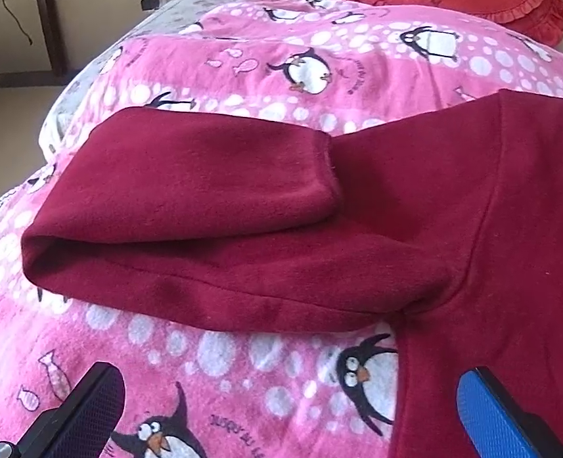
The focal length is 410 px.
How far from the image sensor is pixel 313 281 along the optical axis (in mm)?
178

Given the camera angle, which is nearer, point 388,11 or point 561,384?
point 561,384

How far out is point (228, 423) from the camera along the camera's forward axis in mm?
168

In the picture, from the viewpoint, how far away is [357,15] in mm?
373

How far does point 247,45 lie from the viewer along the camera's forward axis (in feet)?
1.037

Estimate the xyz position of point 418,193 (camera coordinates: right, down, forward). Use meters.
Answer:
(0.082, -0.022, 0.232)

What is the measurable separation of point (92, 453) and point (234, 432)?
0.311 ft

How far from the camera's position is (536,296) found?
0.201 m

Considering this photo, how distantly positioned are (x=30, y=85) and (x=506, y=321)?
1932mm

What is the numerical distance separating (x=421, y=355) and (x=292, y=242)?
3.29 inches

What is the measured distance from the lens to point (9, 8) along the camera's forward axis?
4.068 ft

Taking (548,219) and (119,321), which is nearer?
(119,321)

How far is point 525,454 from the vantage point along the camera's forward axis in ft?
0.216

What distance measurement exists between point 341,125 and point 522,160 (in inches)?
4.87

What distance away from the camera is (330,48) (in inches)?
12.86

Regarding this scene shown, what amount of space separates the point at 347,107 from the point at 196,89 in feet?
0.391

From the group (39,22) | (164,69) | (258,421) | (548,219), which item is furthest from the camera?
(39,22)

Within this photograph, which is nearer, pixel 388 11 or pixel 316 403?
pixel 316 403

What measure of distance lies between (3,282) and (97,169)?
0.318 ft

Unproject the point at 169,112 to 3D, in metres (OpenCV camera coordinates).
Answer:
(-0.068, -0.072, 0.235)

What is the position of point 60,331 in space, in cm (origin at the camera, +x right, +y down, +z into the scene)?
(-11.1, 4.9, 17.7)

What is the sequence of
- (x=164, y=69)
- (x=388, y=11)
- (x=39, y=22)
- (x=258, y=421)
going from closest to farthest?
(x=258, y=421) < (x=164, y=69) < (x=388, y=11) < (x=39, y=22)

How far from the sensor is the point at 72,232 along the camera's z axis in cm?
18.0
